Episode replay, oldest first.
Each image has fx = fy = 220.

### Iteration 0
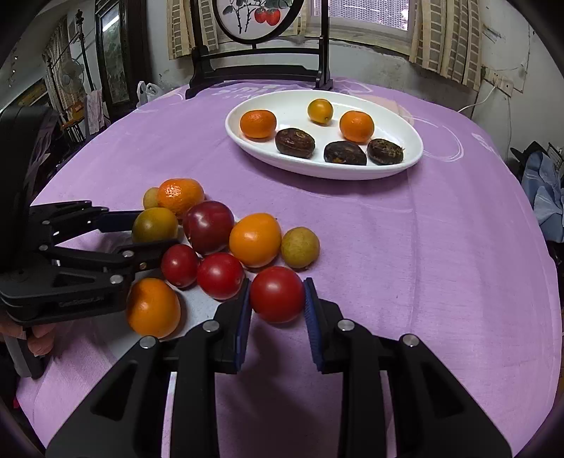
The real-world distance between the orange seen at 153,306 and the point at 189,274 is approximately 0.035 m.
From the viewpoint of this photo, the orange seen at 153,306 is 0.103 m away.
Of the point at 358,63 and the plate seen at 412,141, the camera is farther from the point at 358,63.
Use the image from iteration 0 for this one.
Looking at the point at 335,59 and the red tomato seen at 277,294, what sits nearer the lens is the red tomato seen at 277,294.

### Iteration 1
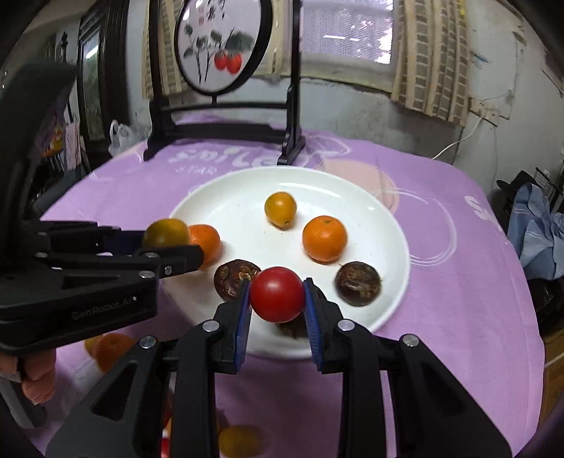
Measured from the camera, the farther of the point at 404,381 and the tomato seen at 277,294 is the tomato seen at 277,294.
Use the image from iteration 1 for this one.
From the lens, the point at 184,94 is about 0.974 m away.
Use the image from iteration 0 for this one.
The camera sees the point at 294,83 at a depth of 0.435 m.
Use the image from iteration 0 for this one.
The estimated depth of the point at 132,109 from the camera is 1.128 m.
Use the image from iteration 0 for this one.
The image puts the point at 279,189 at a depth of 0.201 m.
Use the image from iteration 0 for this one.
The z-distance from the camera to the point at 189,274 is 0.132 m.
